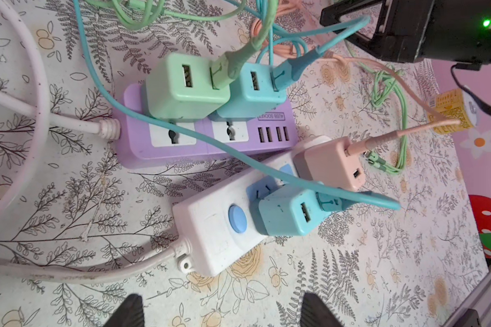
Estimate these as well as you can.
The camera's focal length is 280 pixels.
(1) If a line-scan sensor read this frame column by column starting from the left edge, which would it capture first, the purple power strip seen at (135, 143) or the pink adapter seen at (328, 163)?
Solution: The purple power strip
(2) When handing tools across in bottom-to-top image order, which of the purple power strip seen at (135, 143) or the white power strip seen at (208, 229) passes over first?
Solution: The white power strip
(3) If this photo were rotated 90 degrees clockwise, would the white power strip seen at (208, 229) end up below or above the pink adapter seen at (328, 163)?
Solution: Above
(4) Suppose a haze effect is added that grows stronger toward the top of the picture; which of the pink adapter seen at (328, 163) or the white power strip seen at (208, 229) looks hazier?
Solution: The pink adapter
